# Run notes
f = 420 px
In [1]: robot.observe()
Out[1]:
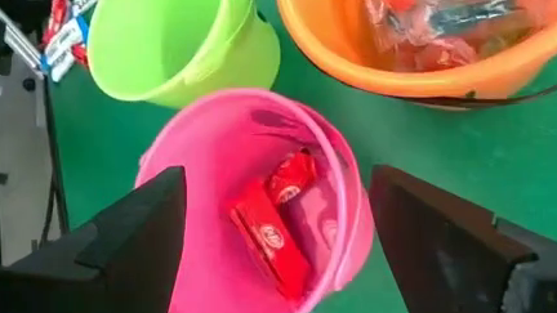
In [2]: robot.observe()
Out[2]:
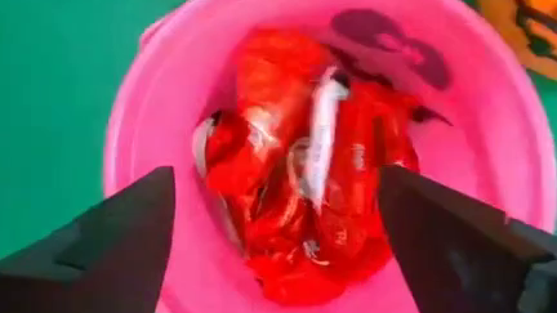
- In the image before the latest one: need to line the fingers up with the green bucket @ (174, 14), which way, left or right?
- Left
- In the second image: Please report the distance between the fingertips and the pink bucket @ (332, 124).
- Approximately 8.8 cm
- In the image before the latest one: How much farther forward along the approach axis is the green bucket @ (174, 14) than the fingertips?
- Approximately 31.6 cm
